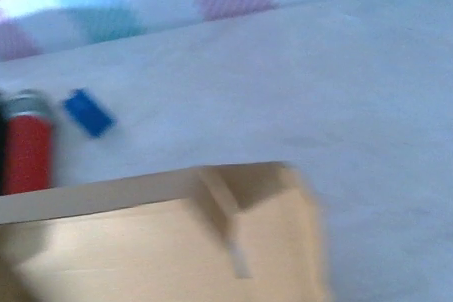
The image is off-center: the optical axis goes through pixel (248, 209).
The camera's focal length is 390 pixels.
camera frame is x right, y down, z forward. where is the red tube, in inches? (-9.0, -2.3, 16.0)
